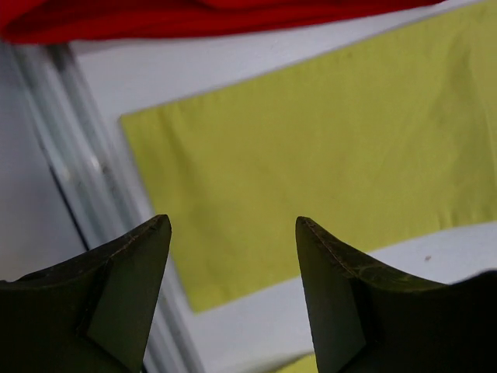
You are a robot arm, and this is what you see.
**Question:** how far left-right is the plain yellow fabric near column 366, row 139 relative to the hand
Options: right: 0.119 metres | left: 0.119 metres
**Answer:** right: 0.119 metres

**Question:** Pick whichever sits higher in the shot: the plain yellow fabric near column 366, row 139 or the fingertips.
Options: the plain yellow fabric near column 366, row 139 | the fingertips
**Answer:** the plain yellow fabric near column 366, row 139

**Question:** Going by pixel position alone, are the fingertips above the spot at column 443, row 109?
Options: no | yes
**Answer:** no

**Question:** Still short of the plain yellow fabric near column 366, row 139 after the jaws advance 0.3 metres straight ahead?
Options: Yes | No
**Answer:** No

